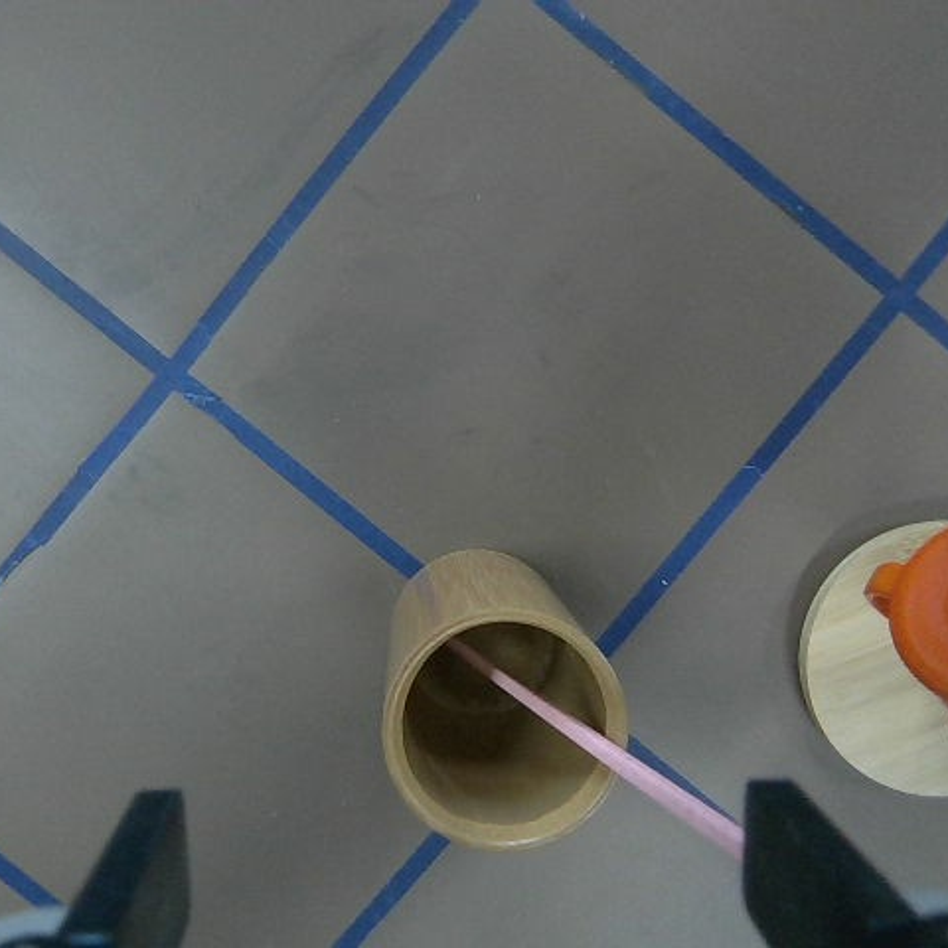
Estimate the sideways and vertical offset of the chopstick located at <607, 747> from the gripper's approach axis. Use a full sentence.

The in-plane displacement from the gripper axis to the chopstick located at <607, 747> amounts to 2.3 in to the right and 1.7 in down.

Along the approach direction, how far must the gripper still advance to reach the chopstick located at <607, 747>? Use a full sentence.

Ignoring sideways offset, the chopstick located at <607, 747> is ahead of the fingertips along the approach axis by 5.3 in.

